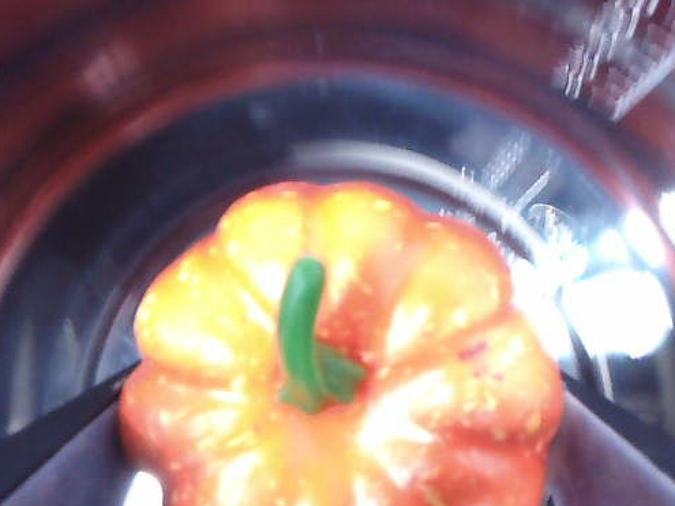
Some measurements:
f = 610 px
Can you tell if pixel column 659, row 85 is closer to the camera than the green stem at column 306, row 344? nope
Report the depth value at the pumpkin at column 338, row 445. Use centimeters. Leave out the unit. 10
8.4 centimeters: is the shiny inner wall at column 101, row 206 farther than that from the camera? yep
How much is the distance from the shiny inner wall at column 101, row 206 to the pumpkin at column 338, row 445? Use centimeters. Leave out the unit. 11
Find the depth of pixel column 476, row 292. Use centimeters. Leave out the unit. 10
